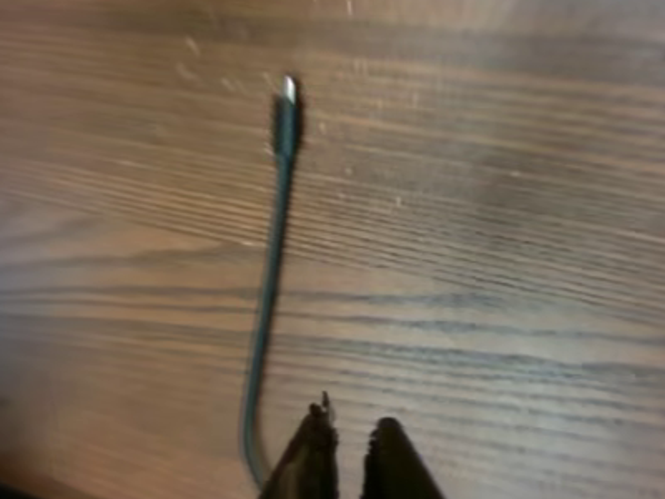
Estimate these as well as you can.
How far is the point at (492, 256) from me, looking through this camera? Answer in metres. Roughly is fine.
0.19 metres
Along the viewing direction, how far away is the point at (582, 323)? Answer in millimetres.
186 millimetres
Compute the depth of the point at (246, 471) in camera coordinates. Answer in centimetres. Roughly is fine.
28 centimetres
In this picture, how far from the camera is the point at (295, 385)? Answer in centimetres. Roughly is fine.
25 centimetres
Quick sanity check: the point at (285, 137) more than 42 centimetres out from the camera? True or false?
false
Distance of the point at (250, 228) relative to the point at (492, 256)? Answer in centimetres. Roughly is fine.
10 centimetres
